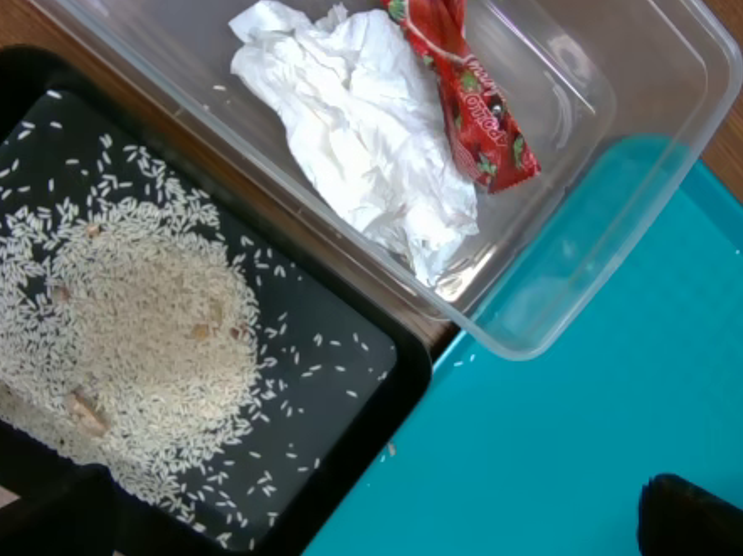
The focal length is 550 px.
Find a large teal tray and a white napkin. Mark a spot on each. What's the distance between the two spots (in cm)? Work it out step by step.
Large teal tray: pixel (706, 378), depth ≈ 39.2 cm
White napkin: pixel (337, 73), depth ≈ 28.6 cm
Gap in the image plane ≈ 31.2 cm
Depth gap = 39.2 − 28.6 = 10.6 cm
Straight-line distance = √(gap in the image plane² + depth gap²) = √(31.2² + 10.6²) = 33.0 cm
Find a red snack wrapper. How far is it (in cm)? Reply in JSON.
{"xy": [498, 163], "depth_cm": 28.8}
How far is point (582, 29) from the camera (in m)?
0.314
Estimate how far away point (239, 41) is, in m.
0.304
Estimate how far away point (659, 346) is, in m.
0.381
